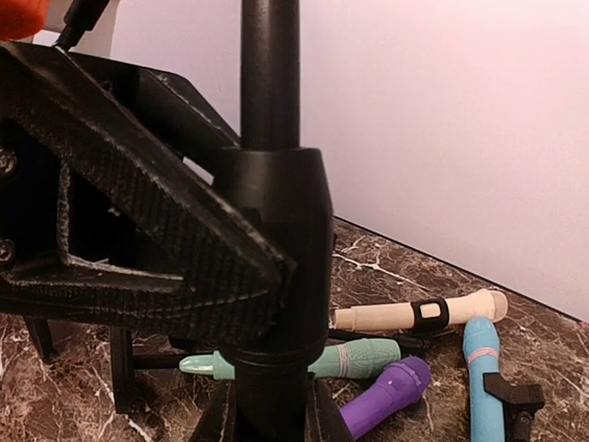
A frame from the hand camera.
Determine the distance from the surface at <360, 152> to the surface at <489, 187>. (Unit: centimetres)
about 26.0 cm
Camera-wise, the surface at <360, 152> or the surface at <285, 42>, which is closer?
the surface at <285, 42>
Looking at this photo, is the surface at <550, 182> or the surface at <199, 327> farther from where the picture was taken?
the surface at <550, 182>
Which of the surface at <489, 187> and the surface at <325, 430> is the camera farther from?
the surface at <489, 187>
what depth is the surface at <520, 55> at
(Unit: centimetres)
about 38.6 cm
